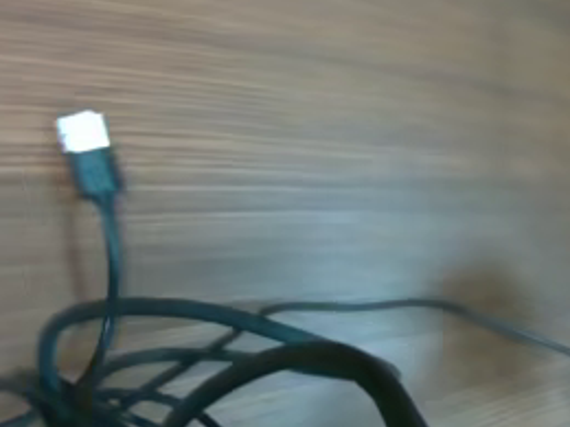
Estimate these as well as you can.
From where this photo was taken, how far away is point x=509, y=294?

Approximately 15.5 inches

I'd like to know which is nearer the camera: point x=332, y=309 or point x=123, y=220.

Point x=123, y=220

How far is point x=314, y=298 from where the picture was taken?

Approximately 12.7 inches

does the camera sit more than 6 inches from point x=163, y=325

Yes

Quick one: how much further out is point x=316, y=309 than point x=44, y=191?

Approximately 2.2 inches

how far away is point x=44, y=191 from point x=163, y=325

Approximately 2.5 inches

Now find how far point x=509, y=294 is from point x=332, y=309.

Approximately 5.0 inches

